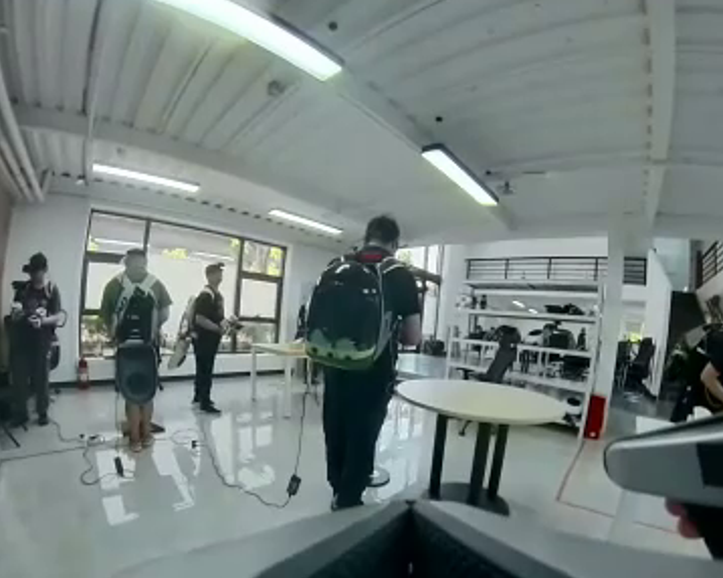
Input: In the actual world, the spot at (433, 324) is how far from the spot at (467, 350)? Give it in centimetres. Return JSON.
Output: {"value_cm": 164.5}
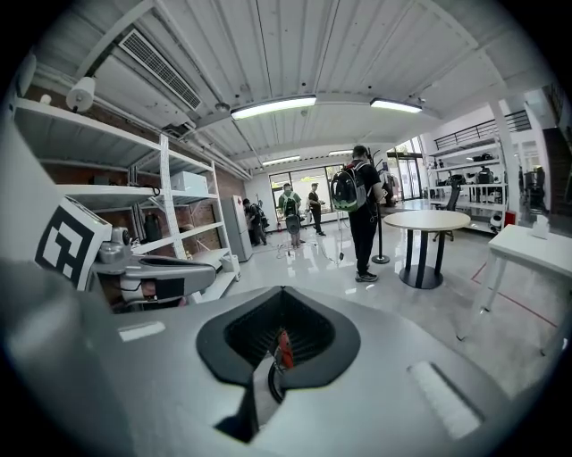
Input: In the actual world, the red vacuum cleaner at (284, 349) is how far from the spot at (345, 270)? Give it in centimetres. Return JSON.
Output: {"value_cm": 157.9}
